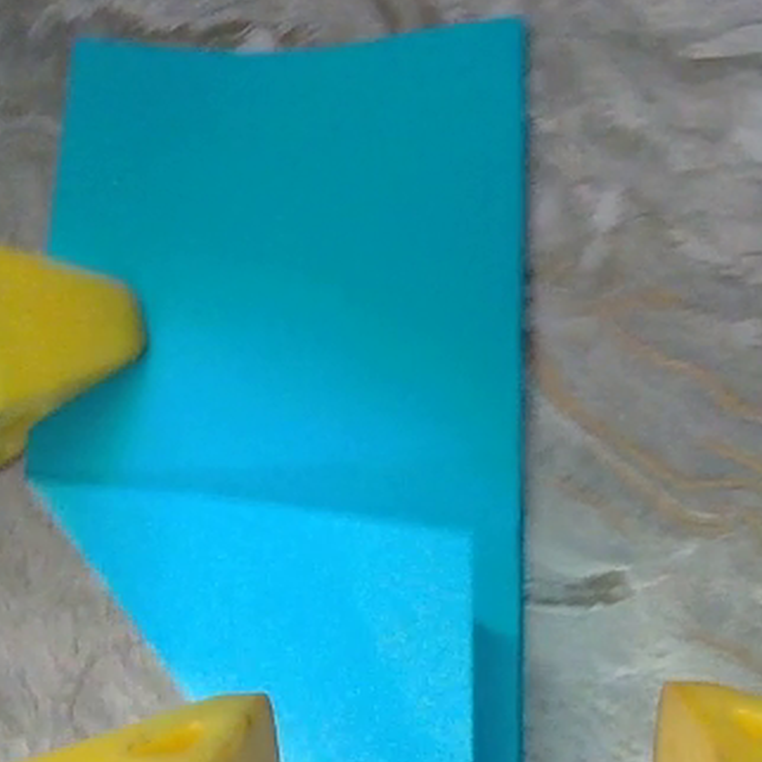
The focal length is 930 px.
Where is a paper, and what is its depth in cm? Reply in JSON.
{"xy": [289, 358], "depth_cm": 18.8}
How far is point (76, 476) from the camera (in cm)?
18.8
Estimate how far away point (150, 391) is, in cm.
19.1
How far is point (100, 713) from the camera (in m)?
0.217
